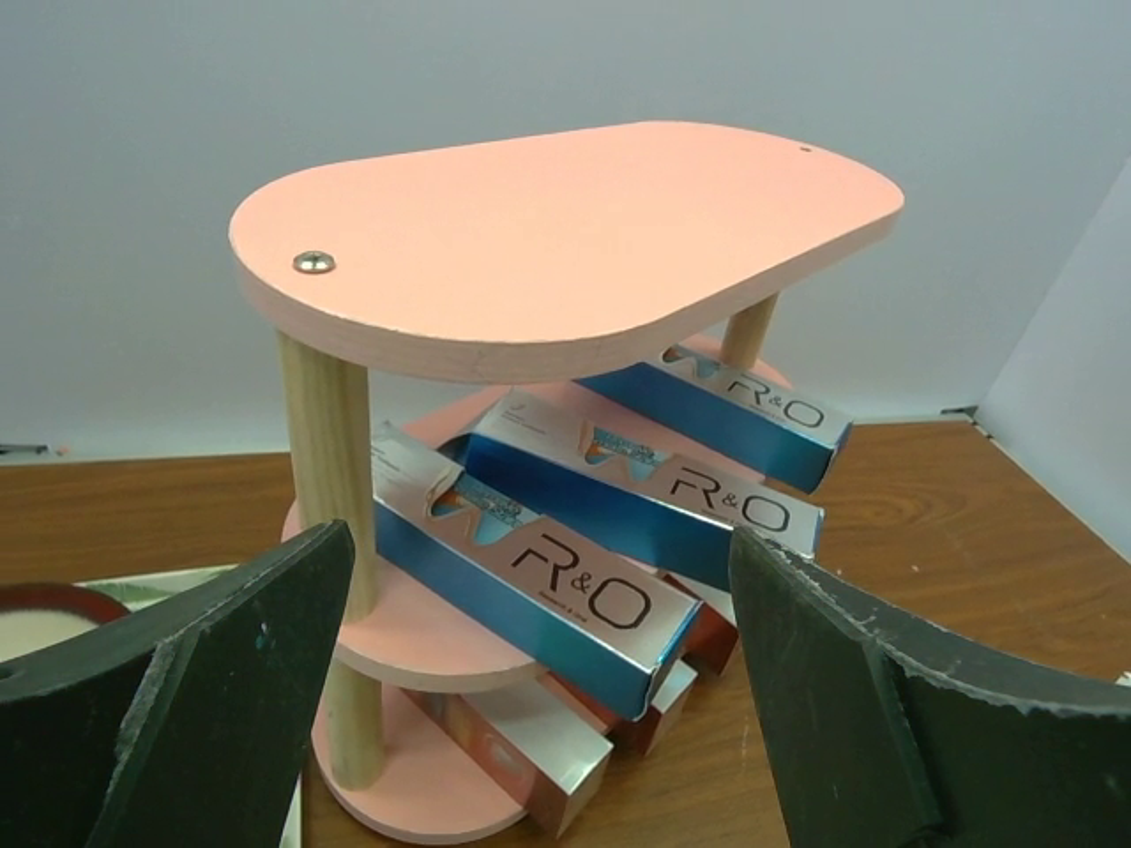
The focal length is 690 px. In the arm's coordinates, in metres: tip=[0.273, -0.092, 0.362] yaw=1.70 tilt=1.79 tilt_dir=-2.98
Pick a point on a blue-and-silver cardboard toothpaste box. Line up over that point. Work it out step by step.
Blue-and-silver cardboard toothpaste box: pixel (603, 622)
Where the gripper would land: (538, 543)
Gap right in the image ~ 0.036 m
Gap up in the image ~ 0.078 m (as if seen from straight overhead; perspective puts the point's pixel below the landing spot)
Image right, in the arm's axes = (cos(yaw), sin(yaw)) = (cos(1.70), sin(1.70)) = (-0.129, 0.992)
Image up, in the arm's axes = (-sin(yaw), cos(yaw)) = (-0.992, -0.129)
Move = gap right * image right + gap up * image up = 0.036 * (-0.129, 0.992) + 0.078 * (-0.992, -0.129) = (-0.082, 0.026) m
Goal = tip + move = (0.273, -0.092) + (-0.082, 0.026) = (0.191, -0.066) m
Length of the move = sqrt((-0.082)**2 + 0.026**2) = 0.086 m
Lined up to begin with (within 0.02 m)? 0.086 >= 0.02, so no
